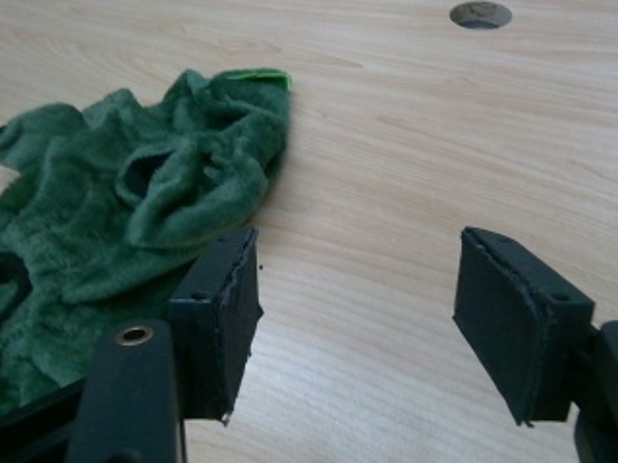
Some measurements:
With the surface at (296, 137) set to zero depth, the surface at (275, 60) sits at 6.1 cm.
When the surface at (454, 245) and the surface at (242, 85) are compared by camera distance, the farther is the surface at (242, 85).
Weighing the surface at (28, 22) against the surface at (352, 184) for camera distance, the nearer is the surface at (352, 184).
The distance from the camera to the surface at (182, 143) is 21.4 cm.
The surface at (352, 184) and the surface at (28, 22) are 40.3 cm apart.
